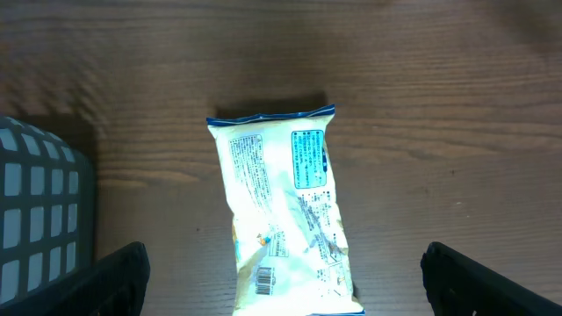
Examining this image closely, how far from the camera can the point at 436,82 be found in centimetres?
33.4

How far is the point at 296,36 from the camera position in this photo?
0.340 metres

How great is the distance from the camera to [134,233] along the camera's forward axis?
31.6 cm

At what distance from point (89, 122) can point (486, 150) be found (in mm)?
461

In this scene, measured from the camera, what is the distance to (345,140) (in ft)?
1.072

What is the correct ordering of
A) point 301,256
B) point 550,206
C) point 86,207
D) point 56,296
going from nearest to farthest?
point 56,296 < point 301,256 < point 86,207 < point 550,206

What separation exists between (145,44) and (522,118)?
17.88 inches

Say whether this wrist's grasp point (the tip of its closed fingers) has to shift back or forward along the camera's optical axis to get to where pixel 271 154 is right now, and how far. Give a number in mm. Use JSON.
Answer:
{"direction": "forward", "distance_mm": 190}

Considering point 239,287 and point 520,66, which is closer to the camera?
point 239,287

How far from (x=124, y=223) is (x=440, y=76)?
0.402m

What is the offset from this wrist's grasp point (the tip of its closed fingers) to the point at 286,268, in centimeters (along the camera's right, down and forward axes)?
(0.4, 7.1, 17.7)

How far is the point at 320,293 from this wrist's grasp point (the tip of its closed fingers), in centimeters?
19.8

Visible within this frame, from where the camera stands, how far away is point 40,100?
333mm

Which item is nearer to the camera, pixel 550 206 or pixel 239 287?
pixel 239 287

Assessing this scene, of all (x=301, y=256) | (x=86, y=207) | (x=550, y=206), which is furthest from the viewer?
(x=550, y=206)

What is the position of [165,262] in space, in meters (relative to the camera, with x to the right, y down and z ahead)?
(-0.130, 0.115, 0.312)

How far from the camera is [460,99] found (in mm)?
332

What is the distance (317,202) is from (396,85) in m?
0.168

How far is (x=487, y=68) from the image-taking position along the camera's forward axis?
1.102ft

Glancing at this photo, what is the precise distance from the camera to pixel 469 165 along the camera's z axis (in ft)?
1.061

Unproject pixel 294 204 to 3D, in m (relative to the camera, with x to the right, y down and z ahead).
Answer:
(0.011, 0.045, 0.284)

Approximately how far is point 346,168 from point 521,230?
0.206 m

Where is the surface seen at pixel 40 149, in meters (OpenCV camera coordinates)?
(-0.202, -0.007, 0.235)

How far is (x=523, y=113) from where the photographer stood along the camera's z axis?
1.082ft

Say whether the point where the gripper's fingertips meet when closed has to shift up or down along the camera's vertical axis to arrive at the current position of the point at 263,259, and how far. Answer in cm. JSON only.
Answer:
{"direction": "down", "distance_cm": 6.5}

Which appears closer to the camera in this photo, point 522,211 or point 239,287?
point 239,287

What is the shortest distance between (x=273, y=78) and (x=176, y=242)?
0.216 meters
